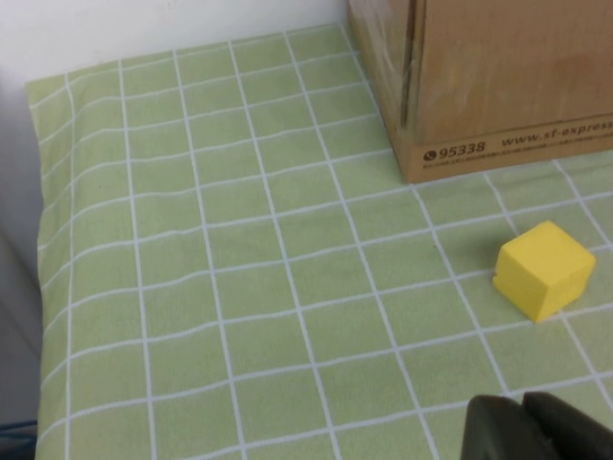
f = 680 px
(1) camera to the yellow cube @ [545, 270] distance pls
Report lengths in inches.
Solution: 14.7
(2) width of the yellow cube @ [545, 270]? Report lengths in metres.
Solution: 0.051
